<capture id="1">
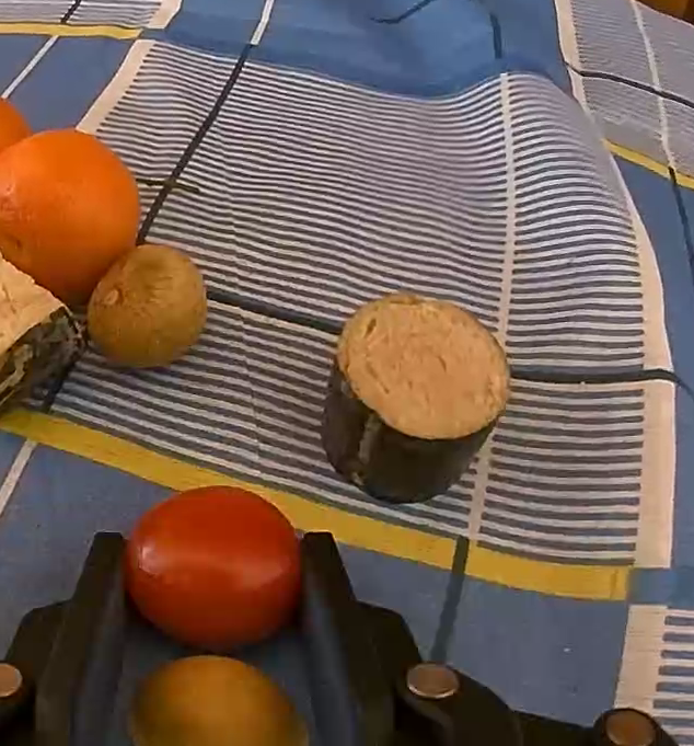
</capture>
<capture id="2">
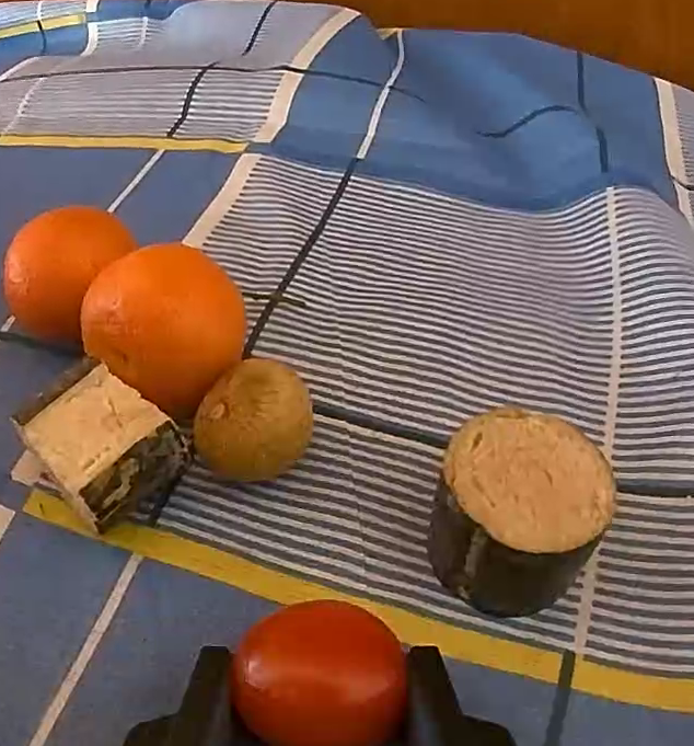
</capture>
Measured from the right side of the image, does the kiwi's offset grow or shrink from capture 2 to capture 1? grow
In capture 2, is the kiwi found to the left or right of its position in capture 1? right
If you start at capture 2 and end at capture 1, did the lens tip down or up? down
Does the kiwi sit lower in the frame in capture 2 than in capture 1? yes
